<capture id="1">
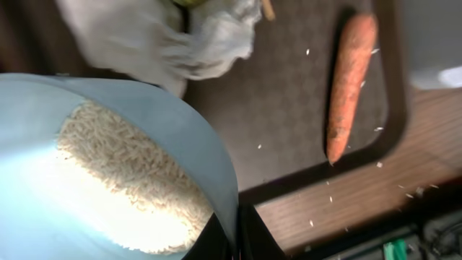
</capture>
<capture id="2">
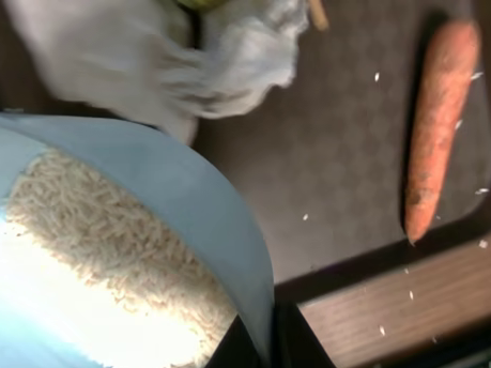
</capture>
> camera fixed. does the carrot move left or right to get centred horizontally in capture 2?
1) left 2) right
1)
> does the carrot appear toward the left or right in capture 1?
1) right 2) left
1)
